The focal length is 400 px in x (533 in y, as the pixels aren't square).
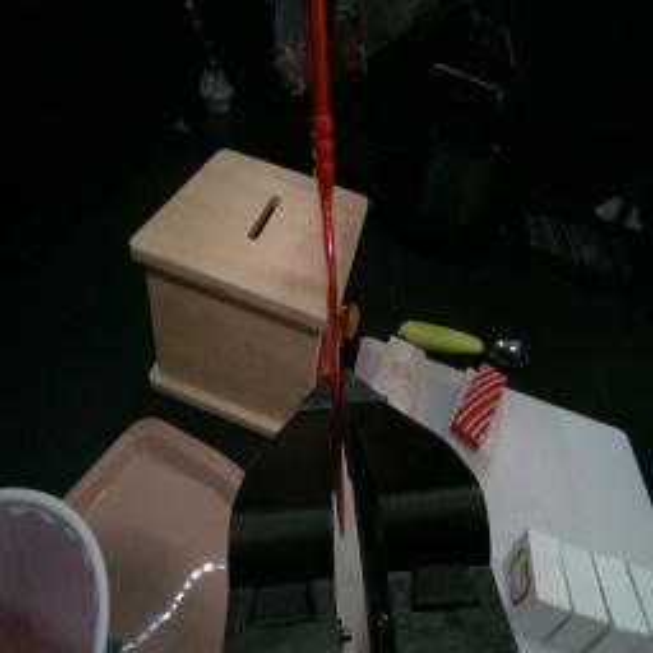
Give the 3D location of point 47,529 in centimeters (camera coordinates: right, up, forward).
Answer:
(-11.3, -6.1, 16.0)

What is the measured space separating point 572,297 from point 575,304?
0.013 metres

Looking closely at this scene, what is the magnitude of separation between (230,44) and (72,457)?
0.590 meters

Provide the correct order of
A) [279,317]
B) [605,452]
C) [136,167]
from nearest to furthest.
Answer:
[279,317], [605,452], [136,167]

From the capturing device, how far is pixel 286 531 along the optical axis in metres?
0.070

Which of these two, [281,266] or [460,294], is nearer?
[281,266]

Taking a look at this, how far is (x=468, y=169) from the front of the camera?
519 mm

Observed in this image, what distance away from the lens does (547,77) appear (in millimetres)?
621

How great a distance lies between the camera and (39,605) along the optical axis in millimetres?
181

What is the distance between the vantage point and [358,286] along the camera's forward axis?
1.529 ft

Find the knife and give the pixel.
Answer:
(327,233)

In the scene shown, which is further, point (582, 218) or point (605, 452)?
point (582, 218)

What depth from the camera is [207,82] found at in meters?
0.681

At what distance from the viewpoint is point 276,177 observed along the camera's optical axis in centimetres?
36.0

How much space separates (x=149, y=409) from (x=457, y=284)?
0.367 m

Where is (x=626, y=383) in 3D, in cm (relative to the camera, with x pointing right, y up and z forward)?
(33.3, -4.6, 44.1)

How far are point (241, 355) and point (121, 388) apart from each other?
0.115 meters

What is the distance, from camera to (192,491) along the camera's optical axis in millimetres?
286
